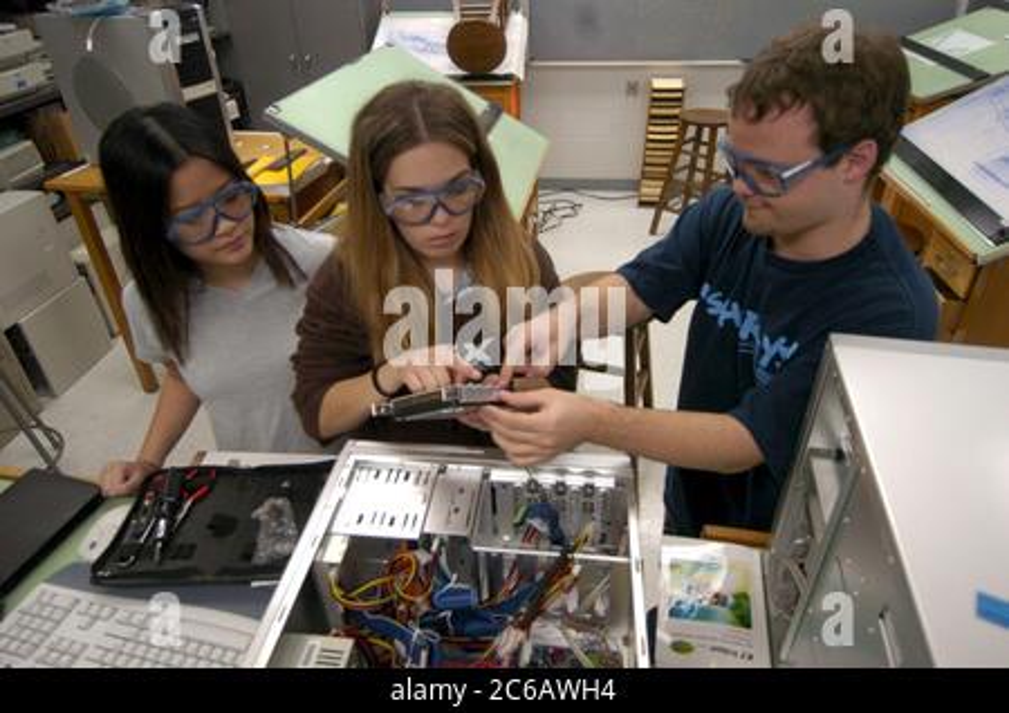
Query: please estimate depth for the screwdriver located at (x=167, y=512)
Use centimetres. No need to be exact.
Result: Roughly 114 cm.
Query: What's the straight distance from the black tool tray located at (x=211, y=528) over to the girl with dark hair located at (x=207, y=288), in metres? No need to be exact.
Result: Roughly 0.51 m.
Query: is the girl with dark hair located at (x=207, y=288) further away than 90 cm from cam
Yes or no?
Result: Yes.
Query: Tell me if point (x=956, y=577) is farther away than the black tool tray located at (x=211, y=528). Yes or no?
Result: No.
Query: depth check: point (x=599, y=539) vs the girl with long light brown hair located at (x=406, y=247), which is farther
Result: The girl with long light brown hair located at (x=406, y=247).
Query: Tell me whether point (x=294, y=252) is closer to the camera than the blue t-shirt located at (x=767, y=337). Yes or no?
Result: No.
